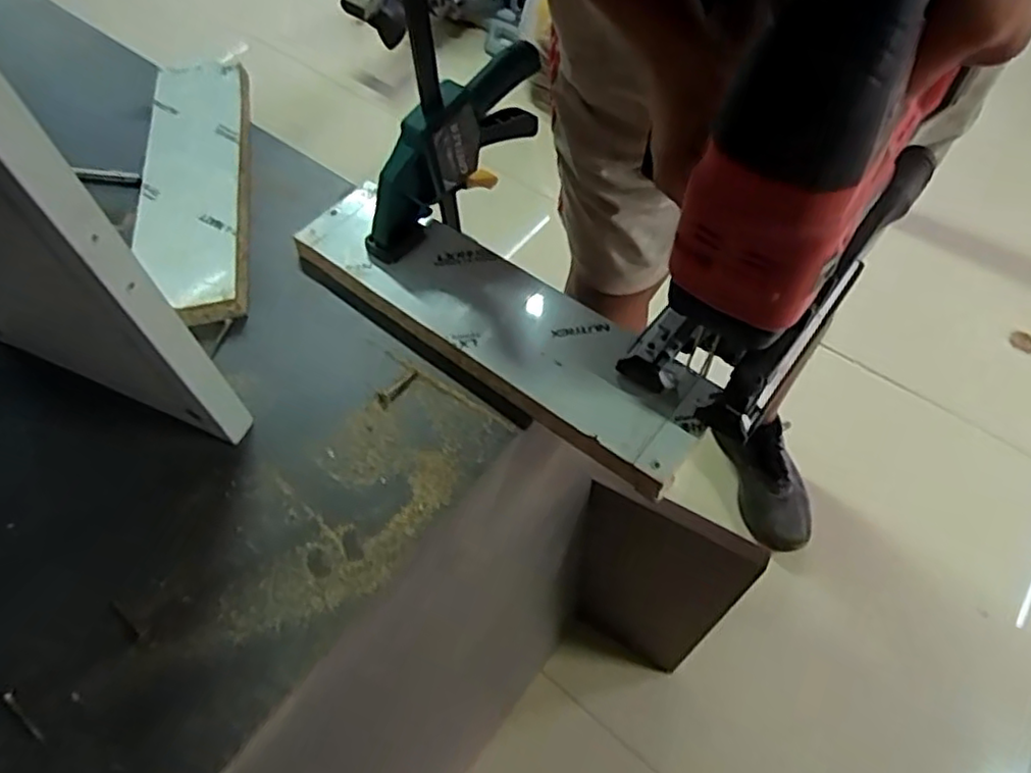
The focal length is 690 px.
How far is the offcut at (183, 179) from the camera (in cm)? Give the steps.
Opposite edges: (192, 65), (188, 326)
Real size ~ 19.7 cm
Apparent size = sqrt((192 - 188)**2 + (326 - 65)**2) = 261 px
Distance from the camera = focal length * real size / apparent size = 690 * 19.7 / 261 = 52.1 cm
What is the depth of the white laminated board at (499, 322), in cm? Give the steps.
Opposite edges: (325, 212), (692, 451)
Real size ~ 28.1 cm
Apparent size = sqrt((692 - 325)**2 + (451 - 212)**2) = 438 px
Distance from the camera = focal length * real size / apparent size = 690 * 28.1 / 438 = 44.3 cm
